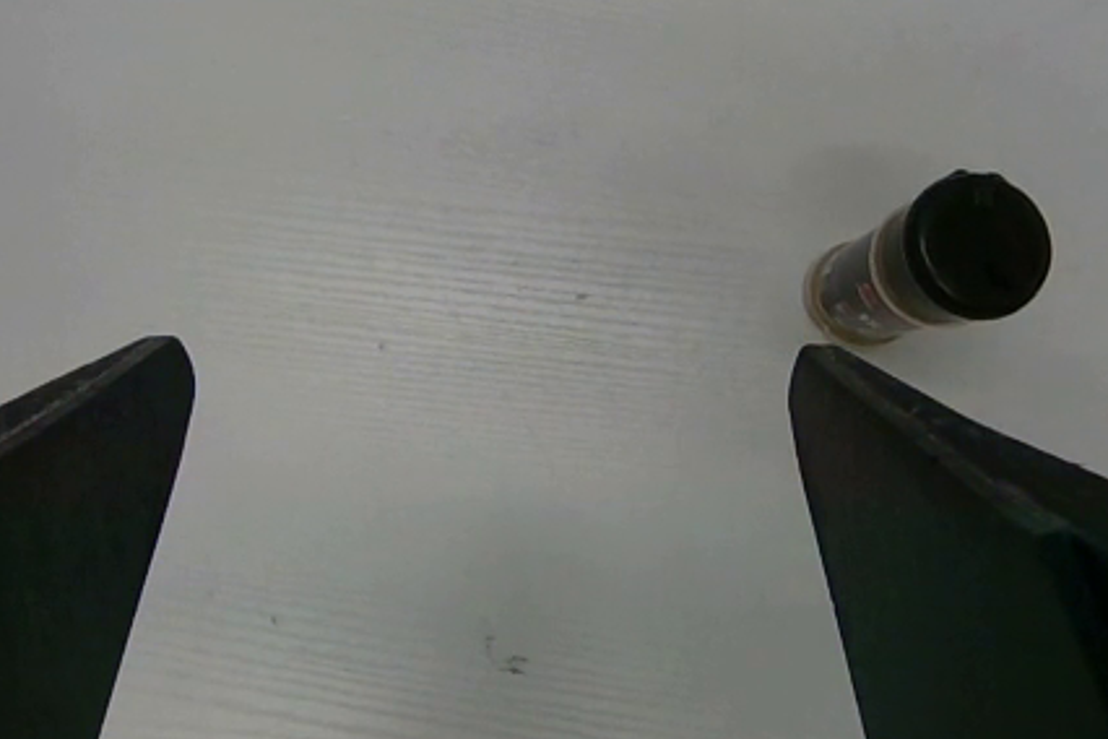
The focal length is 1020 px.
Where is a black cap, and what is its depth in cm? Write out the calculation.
Location: (974, 238)
Endpoints: (925, 194), (1028, 297)
Size in pixels = sqrt((1028 - 925)^2 + (297 - 194)^2) = 146 px
True size ≈ 3.8 cm
Depth = focal length * true size / size in pixels = 1020 * 3.8 / 146 = 26.5 cm
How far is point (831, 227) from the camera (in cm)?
37.9
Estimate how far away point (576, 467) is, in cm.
36.1
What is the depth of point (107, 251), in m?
0.372
